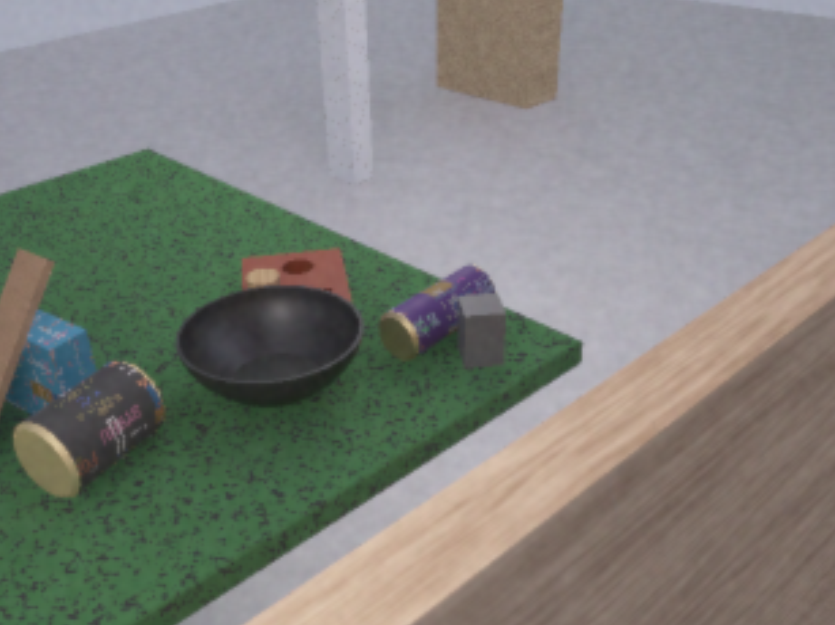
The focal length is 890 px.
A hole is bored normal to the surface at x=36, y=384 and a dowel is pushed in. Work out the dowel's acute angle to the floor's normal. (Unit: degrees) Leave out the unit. 90
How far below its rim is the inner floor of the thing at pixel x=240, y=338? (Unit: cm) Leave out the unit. 5.5
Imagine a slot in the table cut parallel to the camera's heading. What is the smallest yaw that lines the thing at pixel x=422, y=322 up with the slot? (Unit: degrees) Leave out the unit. 41
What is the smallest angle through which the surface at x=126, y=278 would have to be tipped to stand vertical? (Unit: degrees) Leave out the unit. 90
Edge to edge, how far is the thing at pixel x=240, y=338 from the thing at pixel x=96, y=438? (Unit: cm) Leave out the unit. 3.3
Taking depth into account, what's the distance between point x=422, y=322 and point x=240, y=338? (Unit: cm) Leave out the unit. 18.5
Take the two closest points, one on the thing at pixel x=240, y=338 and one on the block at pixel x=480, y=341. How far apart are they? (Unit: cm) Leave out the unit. 9.6
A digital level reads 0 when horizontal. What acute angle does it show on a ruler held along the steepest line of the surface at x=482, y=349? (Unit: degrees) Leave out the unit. 90
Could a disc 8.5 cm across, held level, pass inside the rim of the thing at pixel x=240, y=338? yep
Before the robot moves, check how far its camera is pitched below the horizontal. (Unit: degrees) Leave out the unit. 30
